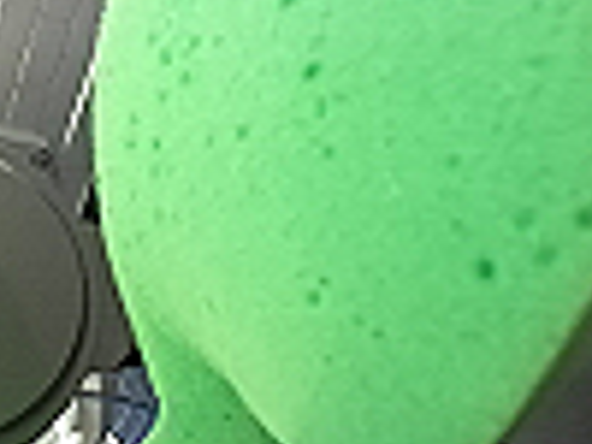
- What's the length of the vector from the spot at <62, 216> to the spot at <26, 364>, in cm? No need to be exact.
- 6 cm
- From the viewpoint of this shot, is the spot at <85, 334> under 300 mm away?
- yes
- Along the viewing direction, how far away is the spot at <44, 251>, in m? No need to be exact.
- 0.20 m
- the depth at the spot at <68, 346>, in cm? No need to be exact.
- 19 cm
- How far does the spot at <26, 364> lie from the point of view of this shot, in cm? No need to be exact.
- 18 cm
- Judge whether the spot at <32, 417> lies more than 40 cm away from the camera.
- no
